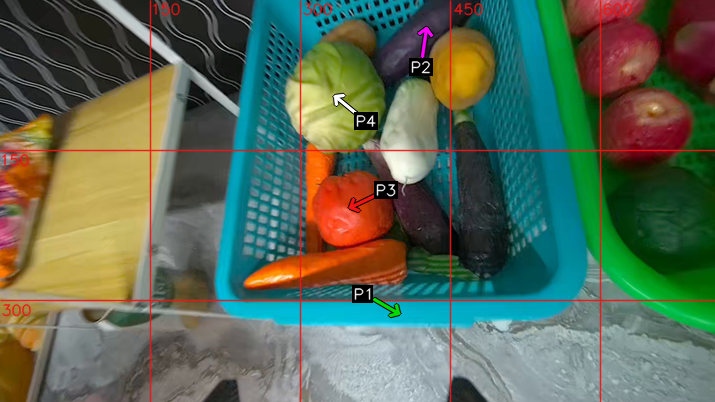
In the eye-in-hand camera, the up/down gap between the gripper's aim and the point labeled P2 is 83 mm up.
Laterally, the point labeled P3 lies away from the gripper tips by 10 mm right.
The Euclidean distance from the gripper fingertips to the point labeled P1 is 128 mm.
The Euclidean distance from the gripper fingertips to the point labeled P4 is 250 mm.
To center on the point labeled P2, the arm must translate right.
